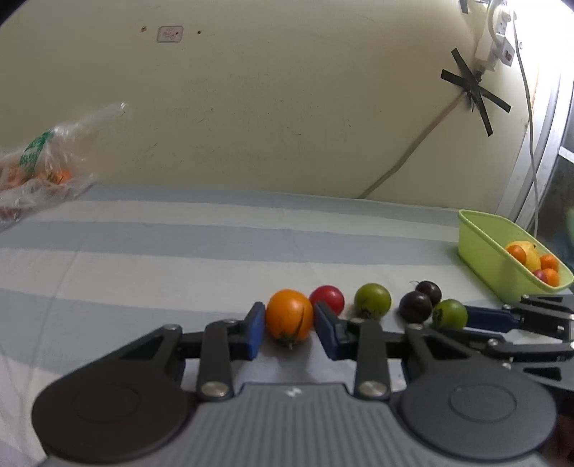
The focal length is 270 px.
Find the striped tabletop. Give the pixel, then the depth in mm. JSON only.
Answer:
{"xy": [179, 266], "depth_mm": 206}

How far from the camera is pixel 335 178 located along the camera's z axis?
41.5 cm

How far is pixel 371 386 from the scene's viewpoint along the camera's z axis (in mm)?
58

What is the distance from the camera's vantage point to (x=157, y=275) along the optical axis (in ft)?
0.628

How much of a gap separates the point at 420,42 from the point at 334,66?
6.50 inches

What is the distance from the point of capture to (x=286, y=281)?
0.706 ft

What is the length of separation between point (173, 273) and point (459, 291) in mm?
275

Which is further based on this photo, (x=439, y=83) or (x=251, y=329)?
(x=439, y=83)

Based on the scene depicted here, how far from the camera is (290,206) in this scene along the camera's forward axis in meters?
0.349

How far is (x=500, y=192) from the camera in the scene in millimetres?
523

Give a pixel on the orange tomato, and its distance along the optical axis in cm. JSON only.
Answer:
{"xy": [289, 319], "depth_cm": 14.6}

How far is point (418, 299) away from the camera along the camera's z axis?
0.187 metres

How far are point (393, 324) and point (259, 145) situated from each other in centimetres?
29.1

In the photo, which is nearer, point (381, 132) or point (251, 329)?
point (251, 329)

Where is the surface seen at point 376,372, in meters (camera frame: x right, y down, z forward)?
(0.023, 0.034, 0.065)

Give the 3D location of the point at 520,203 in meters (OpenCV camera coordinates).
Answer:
(0.585, -0.113, 0.497)

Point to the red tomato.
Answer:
(327, 299)

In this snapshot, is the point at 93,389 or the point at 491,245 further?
the point at 491,245

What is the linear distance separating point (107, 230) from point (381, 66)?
0.420 metres

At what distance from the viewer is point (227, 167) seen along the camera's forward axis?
365 millimetres
